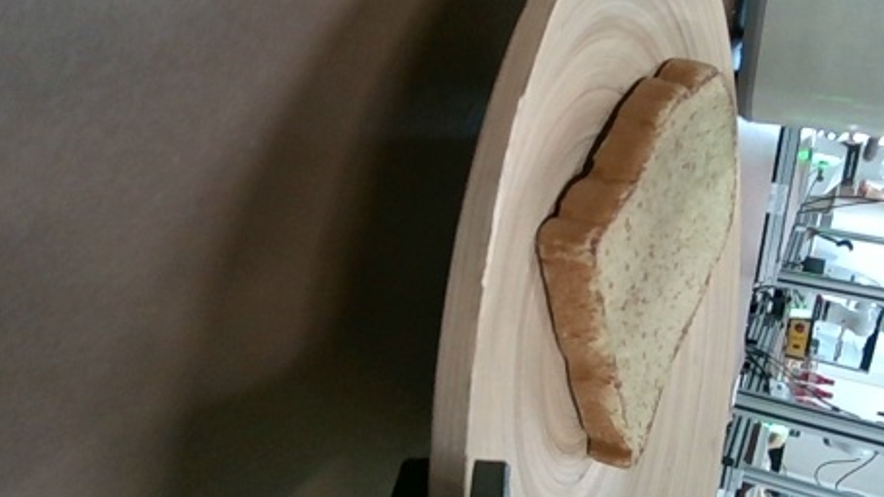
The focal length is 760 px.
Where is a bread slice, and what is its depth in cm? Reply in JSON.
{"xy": [634, 239], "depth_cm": 24.4}
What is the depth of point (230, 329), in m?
0.145
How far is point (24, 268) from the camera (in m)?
0.105
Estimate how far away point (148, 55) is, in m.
0.117
